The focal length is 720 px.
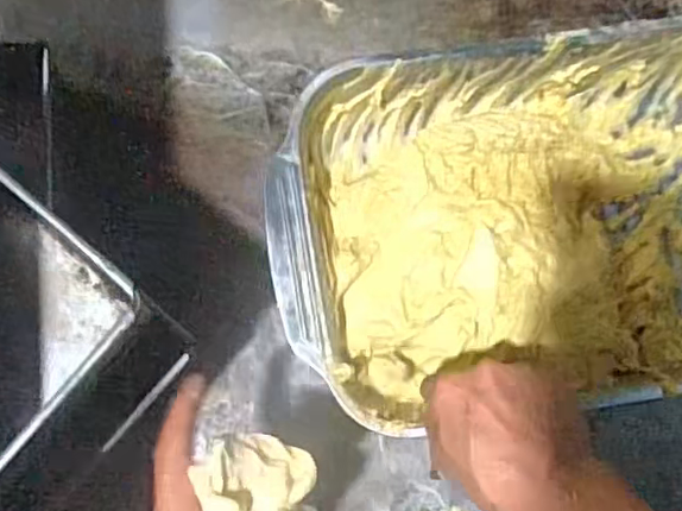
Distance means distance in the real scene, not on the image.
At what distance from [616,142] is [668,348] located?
0.18 m

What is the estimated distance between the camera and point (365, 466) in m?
0.55

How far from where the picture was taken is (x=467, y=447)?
39.8 cm

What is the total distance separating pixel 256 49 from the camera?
0.60 m

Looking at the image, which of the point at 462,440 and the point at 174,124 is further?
the point at 174,124

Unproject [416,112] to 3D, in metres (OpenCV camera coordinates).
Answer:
(0.059, -0.111, 0.588)

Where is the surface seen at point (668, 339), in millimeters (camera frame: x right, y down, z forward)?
(254, 66, 554)

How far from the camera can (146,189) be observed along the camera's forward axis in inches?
21.83

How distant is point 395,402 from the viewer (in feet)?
1.73

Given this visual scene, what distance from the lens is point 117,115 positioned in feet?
1.85

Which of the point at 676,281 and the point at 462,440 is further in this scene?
the point at 676,281

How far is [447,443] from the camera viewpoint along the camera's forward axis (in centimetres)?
40.9

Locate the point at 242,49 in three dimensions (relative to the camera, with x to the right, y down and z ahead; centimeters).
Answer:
(-7.9, -16.2, 59.9)

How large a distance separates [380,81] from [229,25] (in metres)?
0.15

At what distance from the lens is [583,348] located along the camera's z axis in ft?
1.75

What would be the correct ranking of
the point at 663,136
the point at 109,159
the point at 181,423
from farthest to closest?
the point at 663,136
the point at 109,159
the point at 181,423

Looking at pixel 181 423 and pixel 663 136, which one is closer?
pixel 181 423

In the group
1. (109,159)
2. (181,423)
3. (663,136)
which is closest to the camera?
(181,423)

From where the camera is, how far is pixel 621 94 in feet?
1.99

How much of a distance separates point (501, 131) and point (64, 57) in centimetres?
33.4

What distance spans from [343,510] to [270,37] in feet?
1.25

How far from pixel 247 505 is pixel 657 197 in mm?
419

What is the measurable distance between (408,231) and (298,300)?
0.10 m
